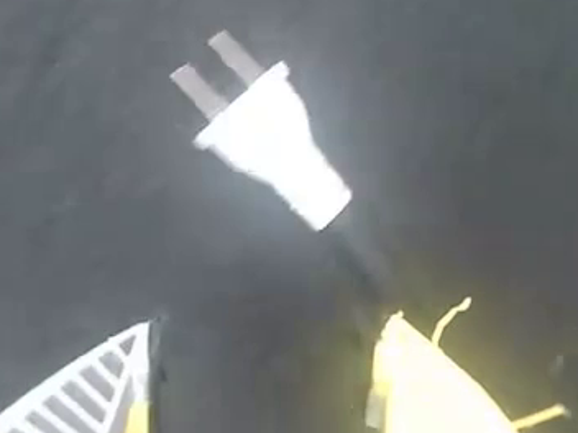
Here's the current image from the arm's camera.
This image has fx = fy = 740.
Of the point at column 102, row 387 and the point at column 15, row 335, the more distant from the viewpoint is the point at column 15, row 335.
Seen from the camera, the point at column 302, row 210 lies at a depth of 18.0 centimeters.
Relative to the camera, the point at column 130, row 56 sits at a depth of 17.1 centimeters.
